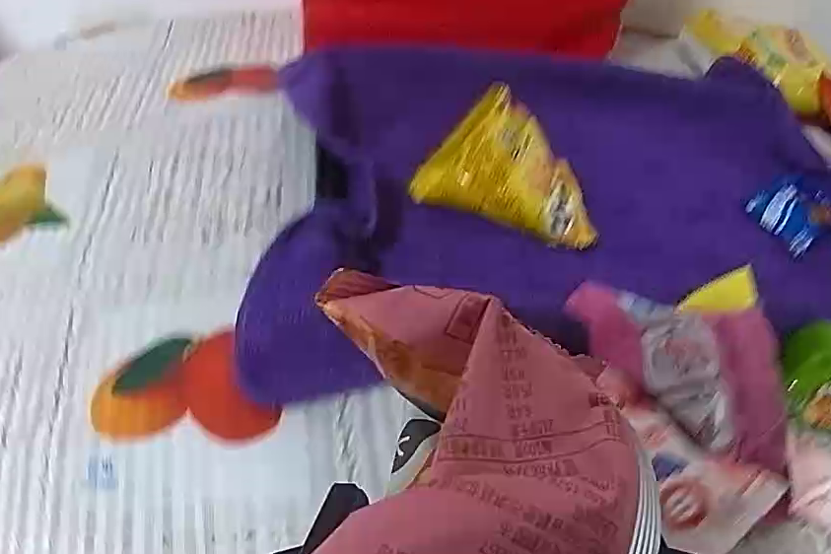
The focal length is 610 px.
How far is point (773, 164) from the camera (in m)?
0.385
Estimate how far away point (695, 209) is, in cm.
33.9
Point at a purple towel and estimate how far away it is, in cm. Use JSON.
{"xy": [643, 214], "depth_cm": 32.5}
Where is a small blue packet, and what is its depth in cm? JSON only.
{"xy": [791, 214], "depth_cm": 33.4}
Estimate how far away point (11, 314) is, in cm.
22.1
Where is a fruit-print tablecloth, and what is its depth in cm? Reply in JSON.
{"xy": [2, 431], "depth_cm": 19.0}
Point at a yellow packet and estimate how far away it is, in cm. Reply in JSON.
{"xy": [505, 170], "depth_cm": 27.1}
